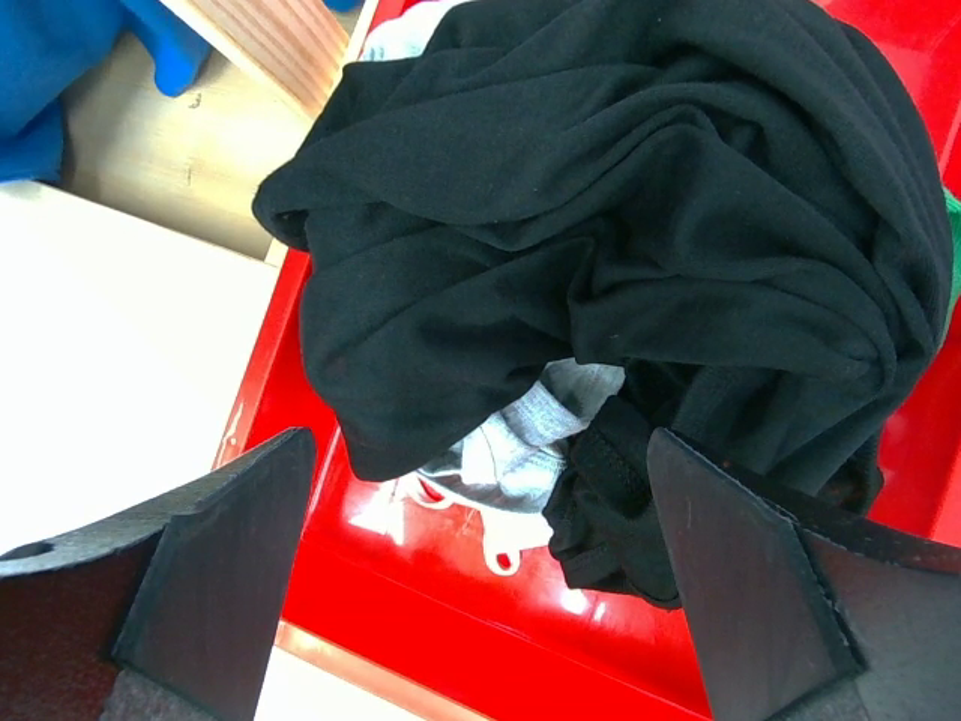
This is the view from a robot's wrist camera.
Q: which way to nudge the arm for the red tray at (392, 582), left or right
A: left
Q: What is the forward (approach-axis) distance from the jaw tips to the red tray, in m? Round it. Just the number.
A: 0.03
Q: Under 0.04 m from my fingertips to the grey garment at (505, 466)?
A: No.
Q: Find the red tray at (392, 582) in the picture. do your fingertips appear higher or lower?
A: Higher.
